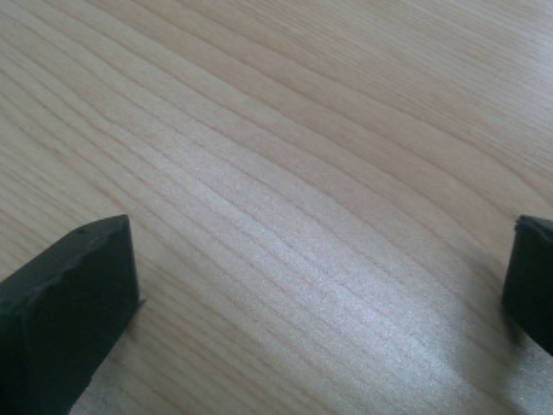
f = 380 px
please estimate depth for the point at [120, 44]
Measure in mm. Roughly 139 mm
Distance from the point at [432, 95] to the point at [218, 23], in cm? Roughly 8.4 cm
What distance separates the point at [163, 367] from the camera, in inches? Roughly 3.6 in
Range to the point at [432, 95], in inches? Roughly 4.9 in
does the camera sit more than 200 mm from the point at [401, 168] No
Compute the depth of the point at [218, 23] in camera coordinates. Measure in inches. Roughly 5.6 in
